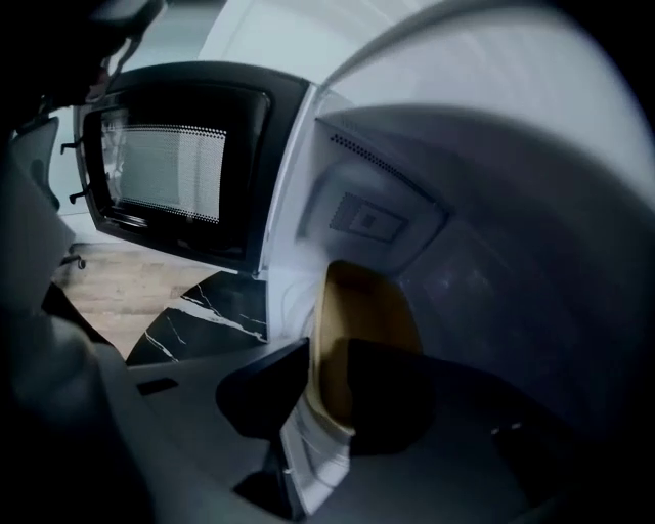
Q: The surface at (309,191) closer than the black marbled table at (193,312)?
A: yes
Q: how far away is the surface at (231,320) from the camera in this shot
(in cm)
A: approx. 17.7 centimetres
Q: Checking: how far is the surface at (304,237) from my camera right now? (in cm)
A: approx. 17.6 centimetres
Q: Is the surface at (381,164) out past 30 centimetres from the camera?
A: no
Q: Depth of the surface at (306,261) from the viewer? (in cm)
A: approx. 20.2 centimetres
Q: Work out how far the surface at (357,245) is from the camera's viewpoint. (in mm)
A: approx. 219 millimetres
